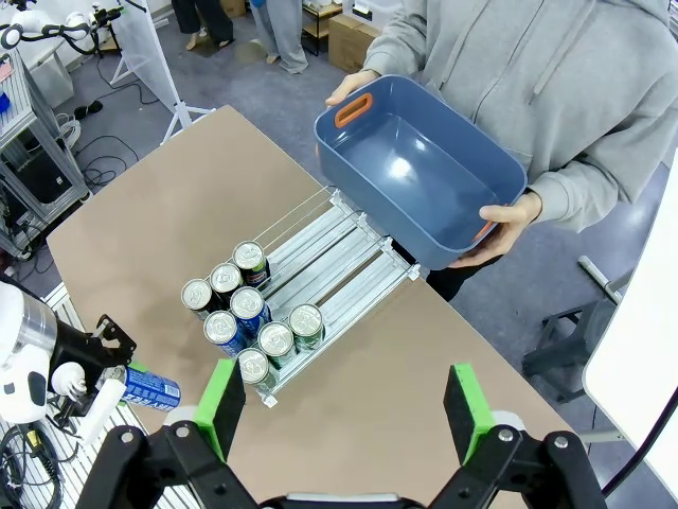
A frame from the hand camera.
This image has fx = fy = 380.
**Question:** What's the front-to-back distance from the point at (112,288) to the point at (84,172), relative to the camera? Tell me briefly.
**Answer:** It's 115.8 centimeters farther away.

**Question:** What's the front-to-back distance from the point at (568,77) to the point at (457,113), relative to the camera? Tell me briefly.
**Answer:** It's 12.0 centimeters farther away.

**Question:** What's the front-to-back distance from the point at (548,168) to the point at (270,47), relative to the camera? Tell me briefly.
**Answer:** It's 158.7 centimeters farther away.

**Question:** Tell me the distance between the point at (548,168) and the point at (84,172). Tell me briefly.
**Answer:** Somewhere around 230.6 centimeters.

